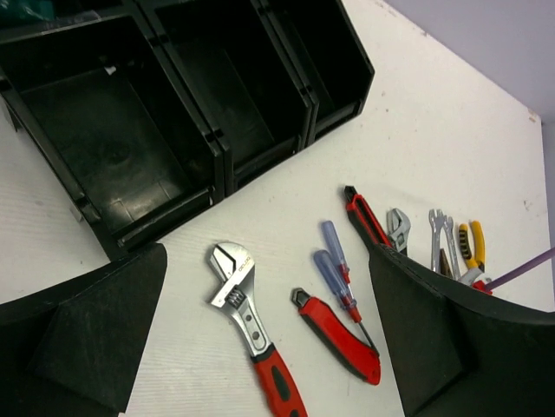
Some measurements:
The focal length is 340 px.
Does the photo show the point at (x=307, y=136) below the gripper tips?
no

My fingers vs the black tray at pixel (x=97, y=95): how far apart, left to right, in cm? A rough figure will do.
left 17 cm

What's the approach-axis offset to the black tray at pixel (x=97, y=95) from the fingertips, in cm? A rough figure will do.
approx. 21 cm

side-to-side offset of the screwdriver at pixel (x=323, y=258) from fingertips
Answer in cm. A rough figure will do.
right 6 cm

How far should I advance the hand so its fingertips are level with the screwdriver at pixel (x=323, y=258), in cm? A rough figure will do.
approx. 14 cm

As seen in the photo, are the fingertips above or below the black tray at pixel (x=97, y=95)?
below

